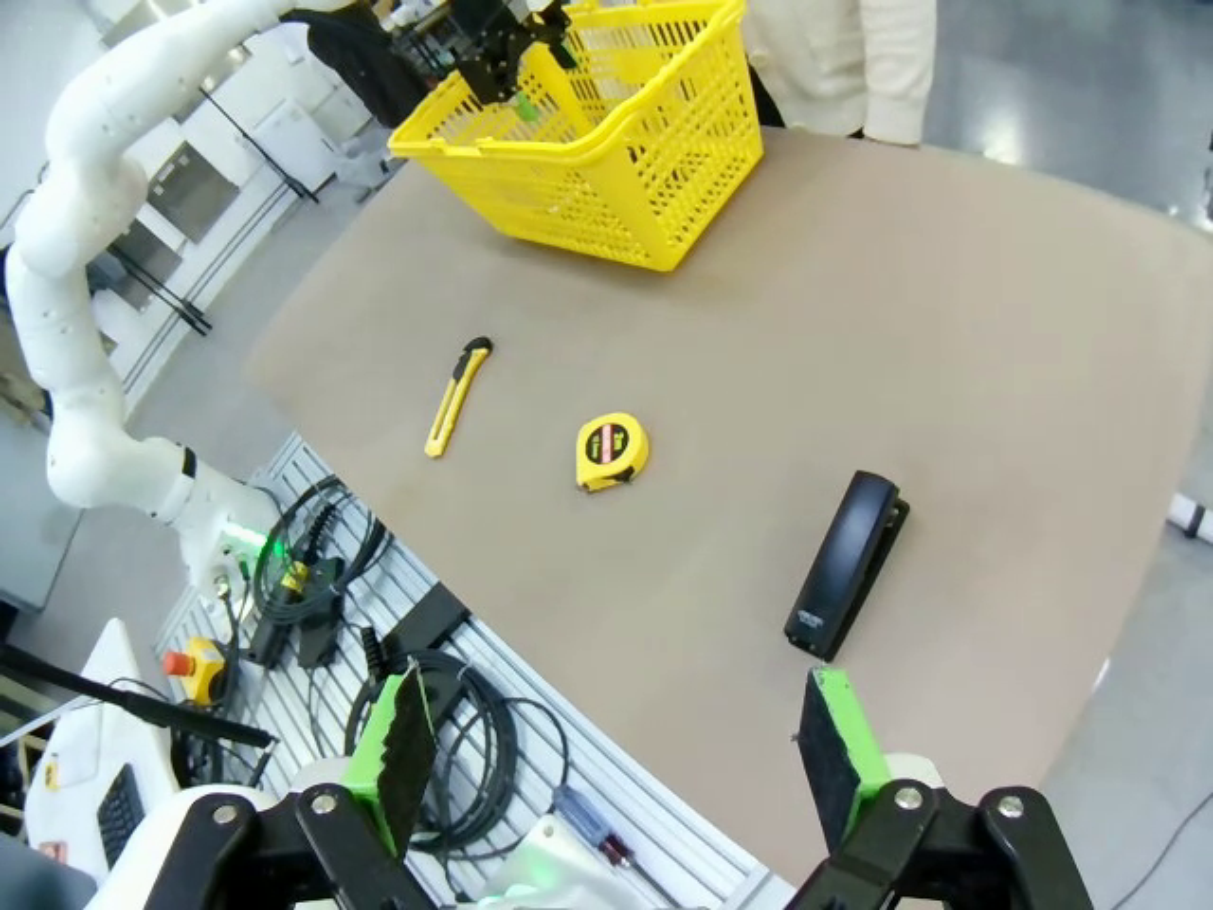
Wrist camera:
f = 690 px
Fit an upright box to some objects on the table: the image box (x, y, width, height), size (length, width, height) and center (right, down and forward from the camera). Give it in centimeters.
1. black stapler: [785, 470, 125, 192], [11.4, 3.4, 5.3], [15.2, 7.2, 40.3] cm
2. yellow tape measure: [576, 413, 74, 80], [5.9, 5.7, 2.3], [0.9, -0.1, 55.3] cm

